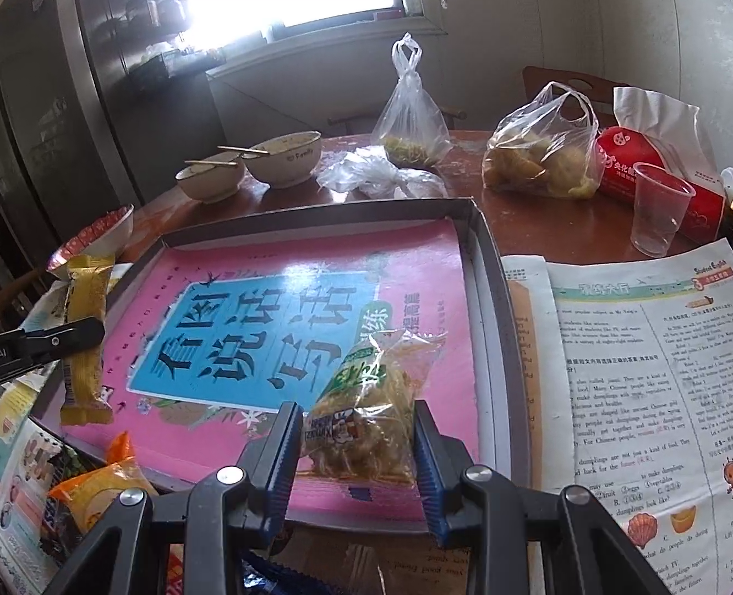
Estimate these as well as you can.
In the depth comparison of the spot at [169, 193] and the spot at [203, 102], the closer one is the spot at [169, 193].
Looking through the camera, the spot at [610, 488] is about 10.9 cm away.
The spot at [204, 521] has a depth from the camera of 5.3 cm.
